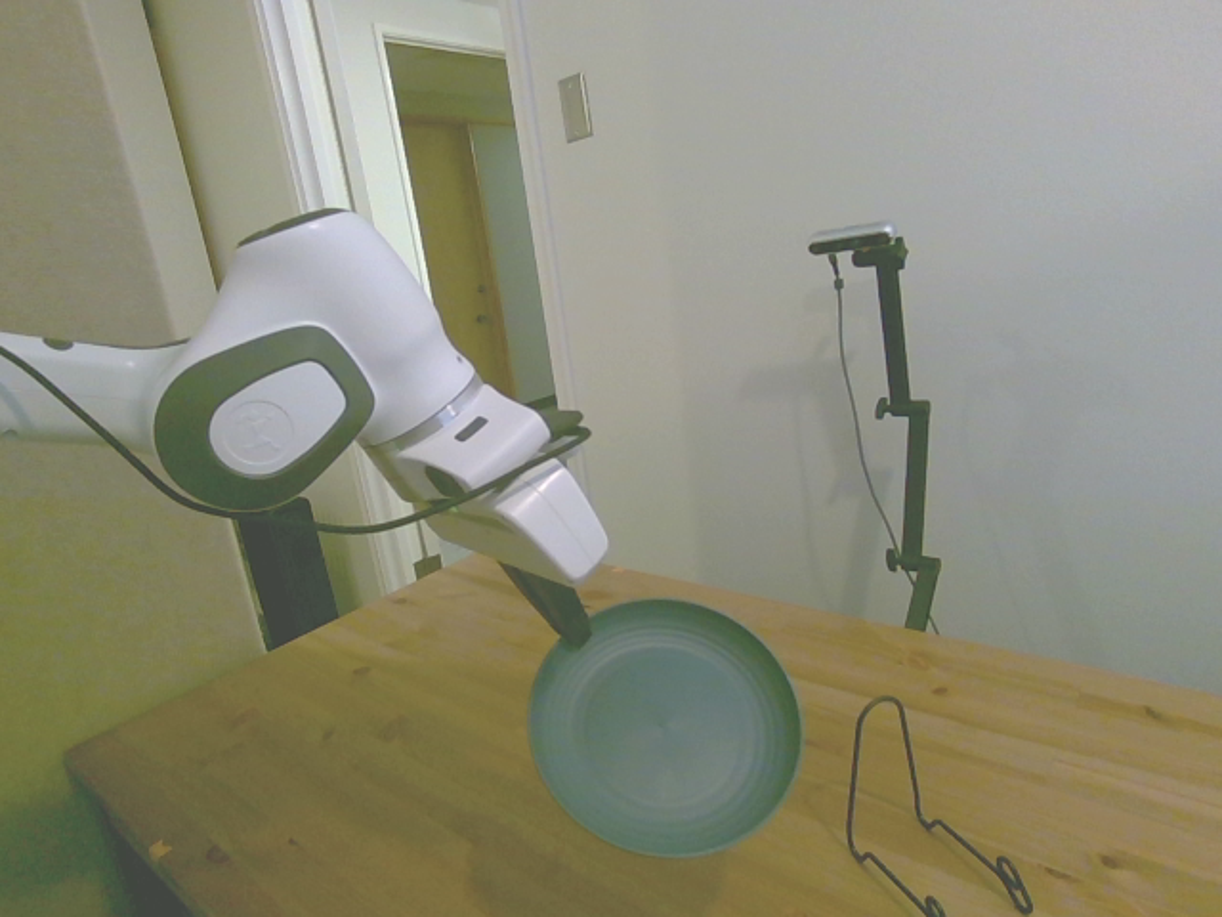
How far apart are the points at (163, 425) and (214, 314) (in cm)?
6.6
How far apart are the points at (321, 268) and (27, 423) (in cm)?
19.5
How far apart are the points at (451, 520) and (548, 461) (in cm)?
13.3
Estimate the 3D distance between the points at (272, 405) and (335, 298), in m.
0.07
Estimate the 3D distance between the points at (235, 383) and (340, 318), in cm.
6.7
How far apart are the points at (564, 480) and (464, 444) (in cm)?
6.2
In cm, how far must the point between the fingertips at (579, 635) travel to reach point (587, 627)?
1.2
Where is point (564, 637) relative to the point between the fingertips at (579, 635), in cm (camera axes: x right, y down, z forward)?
-1.1, -0.1, -1.0
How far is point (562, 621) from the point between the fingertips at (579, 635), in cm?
3.4
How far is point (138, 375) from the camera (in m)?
0.45
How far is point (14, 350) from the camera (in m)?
0.41
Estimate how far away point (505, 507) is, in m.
0.42
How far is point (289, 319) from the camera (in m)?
0.40
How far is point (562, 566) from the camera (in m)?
0.44
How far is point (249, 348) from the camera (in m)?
0.38
